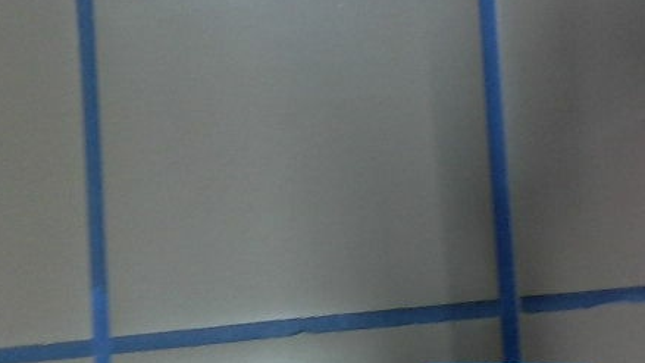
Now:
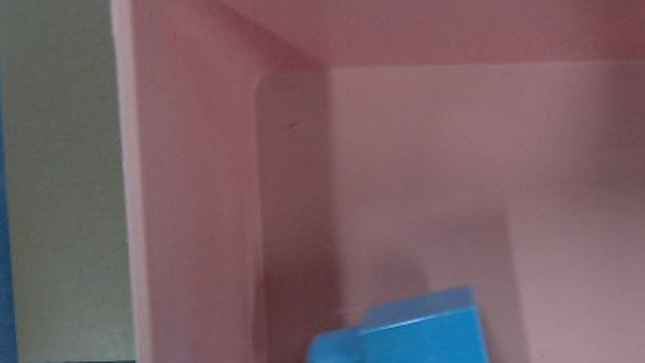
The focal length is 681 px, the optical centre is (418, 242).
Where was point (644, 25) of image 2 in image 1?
out of view
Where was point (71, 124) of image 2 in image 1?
[545, 144]
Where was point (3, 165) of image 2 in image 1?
[504, 173]
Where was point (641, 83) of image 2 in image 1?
out of view
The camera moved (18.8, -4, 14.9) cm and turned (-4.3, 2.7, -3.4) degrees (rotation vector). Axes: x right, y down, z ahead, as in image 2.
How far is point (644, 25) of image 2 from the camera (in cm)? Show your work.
Same point in image 1: out of view, so can't triangulate
Depth by eye ≈ 21.6 cm
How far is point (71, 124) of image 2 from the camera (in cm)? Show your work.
Same point in image 1: (545, 144)
Lens distortion: small
With the camera's turn undone = (545, 144) rotated by (4.3, -2.7, 3.4) degrees = (521, 99)
Shift in x = 521 - 71 = 450 px
Pixels from centre = 521 - 418 = 103 px
Depth = (focal length × move right - pixels from centre × move ahead) / shift = (681 × 18.8 - 103 × 14.9) / 450 = (12802.8 - 1534.7) / 450 = 11268.1 / 450 = 25.0 cm
